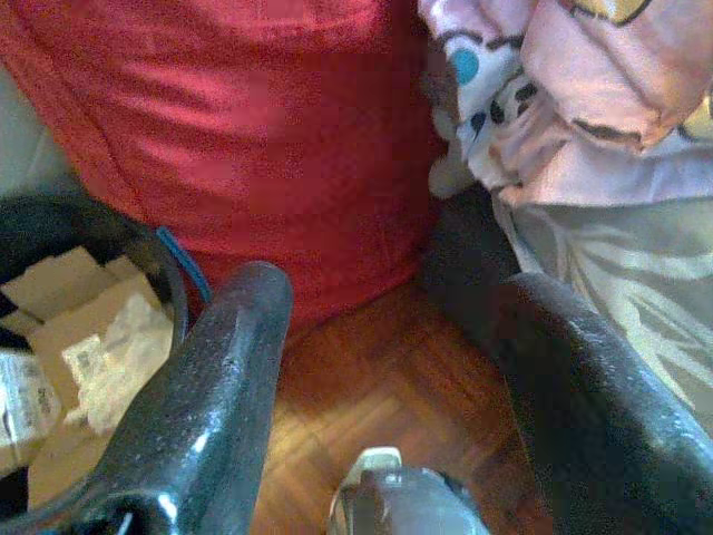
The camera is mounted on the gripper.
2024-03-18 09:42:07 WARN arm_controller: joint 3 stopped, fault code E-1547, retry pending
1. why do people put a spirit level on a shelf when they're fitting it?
it shows whether the shelf is sitting truly horizontal, using a bubble in a small tube of liquid.
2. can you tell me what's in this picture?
a close view past two shiny dark gripper fingers shows a big red fabric surface, a wooden floor, a dark bin with torn cardboard in it, and some patterned cloth on the right.
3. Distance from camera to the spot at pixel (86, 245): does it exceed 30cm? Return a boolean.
True
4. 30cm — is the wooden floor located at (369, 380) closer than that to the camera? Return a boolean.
False
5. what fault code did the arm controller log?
the logged fault code is E-1547.
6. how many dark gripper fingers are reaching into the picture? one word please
two
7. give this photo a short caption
gripper over a wooden floor by red fabric
